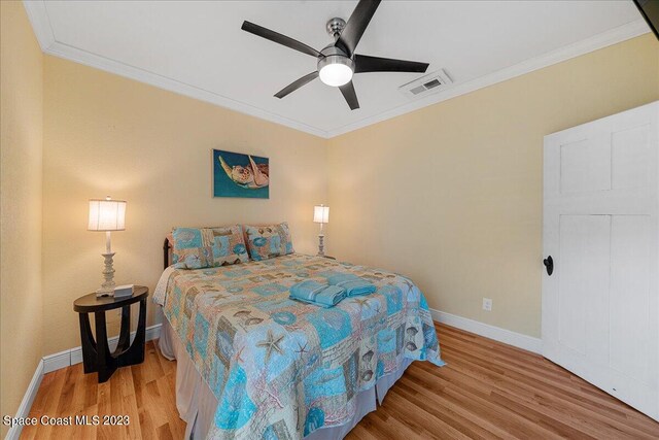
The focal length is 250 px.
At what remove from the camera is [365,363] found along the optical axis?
5.02ft

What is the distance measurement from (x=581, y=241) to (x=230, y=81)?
3.53m

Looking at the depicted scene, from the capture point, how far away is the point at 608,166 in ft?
6.01

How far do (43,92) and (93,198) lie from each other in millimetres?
888

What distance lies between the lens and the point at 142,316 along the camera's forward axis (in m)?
2.12

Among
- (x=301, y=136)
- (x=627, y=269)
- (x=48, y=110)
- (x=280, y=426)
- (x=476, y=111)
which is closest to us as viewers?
(x=280, y=426)

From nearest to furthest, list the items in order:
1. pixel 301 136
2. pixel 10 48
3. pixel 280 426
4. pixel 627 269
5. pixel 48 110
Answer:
pixel 280 426 < pixel 10 48 < pixel 627 269 < pixel 48 110 < pixel 301 136

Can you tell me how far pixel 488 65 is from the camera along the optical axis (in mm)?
2398

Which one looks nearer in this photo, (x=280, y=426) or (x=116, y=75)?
(x=280, y=426)

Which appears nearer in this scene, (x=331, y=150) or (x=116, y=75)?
(x=116, y=75)

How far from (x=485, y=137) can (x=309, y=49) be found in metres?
2.02

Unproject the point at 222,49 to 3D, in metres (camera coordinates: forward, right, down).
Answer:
(2.17, -0.92, -1.47)

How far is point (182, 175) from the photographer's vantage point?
2787mm

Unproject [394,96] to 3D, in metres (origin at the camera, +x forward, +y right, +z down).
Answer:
(3.01, 0.78, -1.48)

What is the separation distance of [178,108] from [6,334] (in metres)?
2.30

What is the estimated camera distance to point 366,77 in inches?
103

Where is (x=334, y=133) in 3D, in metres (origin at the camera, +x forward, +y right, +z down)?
(4.26, 0.08, -1.46)

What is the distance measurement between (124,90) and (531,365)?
4.44 metres

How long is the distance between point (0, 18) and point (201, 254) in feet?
6.12

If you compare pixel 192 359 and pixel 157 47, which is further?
pixel 157 47

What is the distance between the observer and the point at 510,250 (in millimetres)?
2471

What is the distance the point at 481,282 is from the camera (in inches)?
104

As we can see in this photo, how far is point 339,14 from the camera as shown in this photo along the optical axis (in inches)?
70.2
